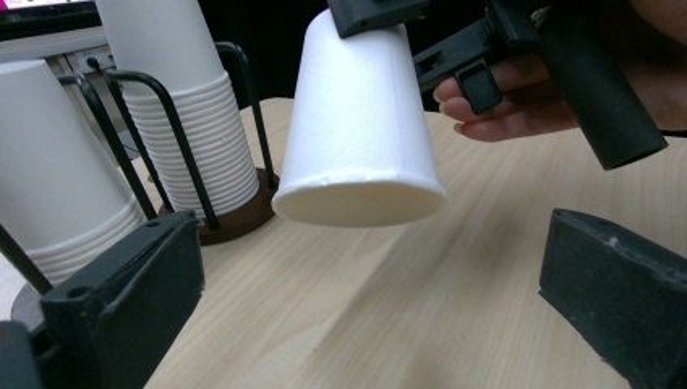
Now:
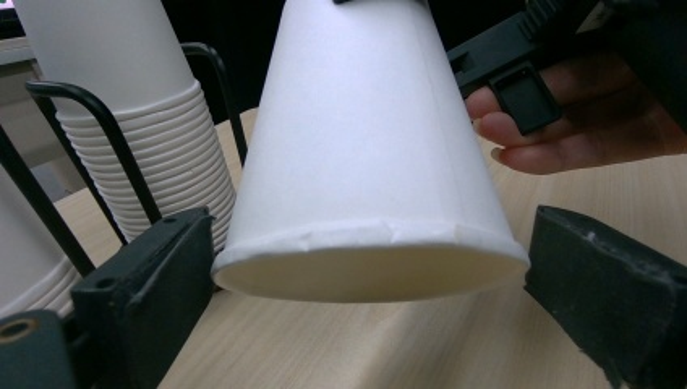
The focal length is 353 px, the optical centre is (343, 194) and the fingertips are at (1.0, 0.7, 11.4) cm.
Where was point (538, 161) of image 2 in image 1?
[487, 132]
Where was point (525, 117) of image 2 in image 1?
[479, 100]
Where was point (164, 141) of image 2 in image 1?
[203, 117]
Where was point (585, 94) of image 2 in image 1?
[522, 83]
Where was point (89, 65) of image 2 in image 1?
[151, 57]
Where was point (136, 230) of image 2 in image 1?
[179, 187]
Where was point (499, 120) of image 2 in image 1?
[459, 103]
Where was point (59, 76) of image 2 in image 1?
[129, 66]
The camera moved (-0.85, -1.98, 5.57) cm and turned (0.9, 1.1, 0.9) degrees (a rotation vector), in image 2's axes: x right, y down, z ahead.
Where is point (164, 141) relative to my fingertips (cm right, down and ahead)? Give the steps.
Same point in image 1: (203, 117)
Lens distortion: small
Without the rotation = (203, 117) rotated by (-0.9, -1.1, -0.9) degrees = (194, 124)
Parallax in x = 194 − 164 = 30 px
Pixels from centre = 194 − 343 = -149 px
Depth = (focal length × move right − pixels from centre × move ahead) / parallax = (353 × (-0.85) − (-149) × 5.57) / 30 = (-300.05 − (-829.93)) / 30 = 529.88 / 30 = 17.7 cm
Right of the camera = (x − centre x) × depth / focal length = (164 − 343) × 17.7 / 353 = -9.0 cm
Down from the camera = (y − centre y) × depth / focal length = (141 − 194) × 17.7 / 353 = -2.7 cm
From the fingertips = (right, down, depth) − fingertips = (-9.0, -2.7, 17.7) − (1.0, 0.7, 11.4) = (-10.0, -3.4, 6.3) cm
Between the fingers? no
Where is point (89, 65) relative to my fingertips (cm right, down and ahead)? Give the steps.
Same point in image 1: (151, 57)
Lens distortion: small
Without the rotation = (151, 57) rotated by (-0.9, -1.1, -0.9) degrees = (141, 65)
Parallax in x = 141 − 89 = 52 px
Pixels from centre = 141 − 343 = -202 px
Depth = (focal length × move right − pixels from centre × move ahead) / parallax = (353 × (-0.85) − (-202) × 5.57) / 52 = (-300.05 − (-1125.14)) / 52 = 825.09 / 52 = 15.9 cm
Right of the camera ≈ -11.6 cm
Down from the camera ≈ -5.9 cm
From the fingertips = (right, down, depth) − fingertips = (-11.6, -5.9, 15.9) − (1.0, 0.7, 11.4) = (-12.6, -6.6, 4.5) cm
Between the fingers? no
